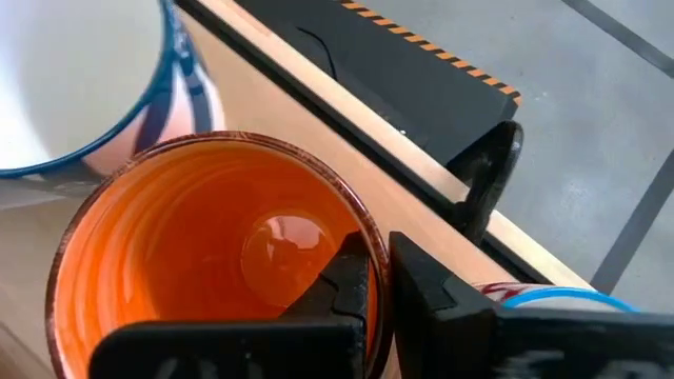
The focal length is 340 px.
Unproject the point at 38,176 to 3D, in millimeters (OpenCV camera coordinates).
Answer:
(-86, -4, 95)

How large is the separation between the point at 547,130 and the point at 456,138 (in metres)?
0.39

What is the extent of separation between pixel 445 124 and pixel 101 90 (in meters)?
1.03

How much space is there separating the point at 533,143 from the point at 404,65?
0.51 metres

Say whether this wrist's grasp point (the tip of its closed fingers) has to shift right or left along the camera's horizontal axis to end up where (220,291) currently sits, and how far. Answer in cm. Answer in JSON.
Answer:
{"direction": "left", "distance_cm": 5.9}

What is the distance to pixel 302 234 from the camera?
14.3cm

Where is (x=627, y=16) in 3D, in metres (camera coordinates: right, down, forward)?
(1.091, -0.670, 1.306)

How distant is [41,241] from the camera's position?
189 millimetres

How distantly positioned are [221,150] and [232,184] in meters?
0.02

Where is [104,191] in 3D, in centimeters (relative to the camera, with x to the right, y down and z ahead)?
(-6.5, 0.0, 9.2)

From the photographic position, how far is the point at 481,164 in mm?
232

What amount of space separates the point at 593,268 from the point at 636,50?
0.85 metres

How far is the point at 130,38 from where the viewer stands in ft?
0.33

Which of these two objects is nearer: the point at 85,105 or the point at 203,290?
the point at 85,105

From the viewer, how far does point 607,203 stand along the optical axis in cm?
112.3

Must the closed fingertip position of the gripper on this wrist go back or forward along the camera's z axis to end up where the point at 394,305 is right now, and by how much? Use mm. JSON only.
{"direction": "back", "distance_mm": 28}

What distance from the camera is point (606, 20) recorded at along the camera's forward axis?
1.29 meters

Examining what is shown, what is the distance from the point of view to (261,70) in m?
0.23

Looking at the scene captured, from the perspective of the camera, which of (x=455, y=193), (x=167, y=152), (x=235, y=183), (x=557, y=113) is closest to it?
(x=167, y=152)

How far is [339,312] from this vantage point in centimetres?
6.0

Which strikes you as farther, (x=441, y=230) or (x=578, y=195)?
(x=578, y=195)

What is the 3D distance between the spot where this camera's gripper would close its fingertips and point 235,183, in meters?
0.05

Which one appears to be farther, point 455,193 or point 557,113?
point 557,113

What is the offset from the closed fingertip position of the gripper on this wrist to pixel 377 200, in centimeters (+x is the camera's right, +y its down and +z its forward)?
(1.0, -1.2, 9.6)

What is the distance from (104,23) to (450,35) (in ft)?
4.34

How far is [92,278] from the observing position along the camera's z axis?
9.6 centimetres

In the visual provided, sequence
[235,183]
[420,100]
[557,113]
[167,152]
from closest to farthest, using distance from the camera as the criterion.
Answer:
[167,152] → [235,183] → [420,100] → [557,113]
